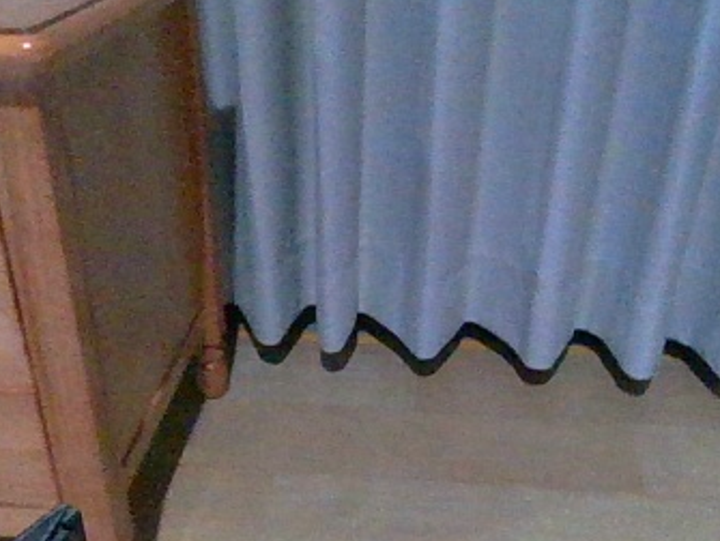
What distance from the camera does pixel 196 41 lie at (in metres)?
0.84

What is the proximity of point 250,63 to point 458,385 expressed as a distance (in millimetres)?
463

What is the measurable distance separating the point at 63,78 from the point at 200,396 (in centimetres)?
59.3

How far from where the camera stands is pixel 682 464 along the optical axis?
93.7 cm

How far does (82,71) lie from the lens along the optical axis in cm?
56.2

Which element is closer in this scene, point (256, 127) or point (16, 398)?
point (16, 398)

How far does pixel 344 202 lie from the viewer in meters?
1.00

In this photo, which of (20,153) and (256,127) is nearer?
(20,153)

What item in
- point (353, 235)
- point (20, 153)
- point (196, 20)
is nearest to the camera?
point (20, 153)

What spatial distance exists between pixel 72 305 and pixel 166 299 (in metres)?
0.23

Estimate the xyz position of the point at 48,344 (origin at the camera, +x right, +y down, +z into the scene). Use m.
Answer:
(-0.212, 0.051, 0.578)

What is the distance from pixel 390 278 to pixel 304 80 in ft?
0.85

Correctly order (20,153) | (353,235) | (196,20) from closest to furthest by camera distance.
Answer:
(20,153), (196,20), (353,235)

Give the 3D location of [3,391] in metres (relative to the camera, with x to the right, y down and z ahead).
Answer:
(-0.255, 0.087, 0.603)

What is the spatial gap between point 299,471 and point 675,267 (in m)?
0.49

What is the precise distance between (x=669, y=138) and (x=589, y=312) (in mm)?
233

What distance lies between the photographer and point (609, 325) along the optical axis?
1067mm

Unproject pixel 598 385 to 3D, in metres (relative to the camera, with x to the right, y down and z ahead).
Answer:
(0.303, 0.146, 1.079)

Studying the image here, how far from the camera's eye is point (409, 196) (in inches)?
39.31

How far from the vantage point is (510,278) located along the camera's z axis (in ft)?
3.43

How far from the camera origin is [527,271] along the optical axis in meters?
1.04

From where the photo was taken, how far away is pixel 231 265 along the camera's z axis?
3.465ft

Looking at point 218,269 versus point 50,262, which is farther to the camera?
point 218,269
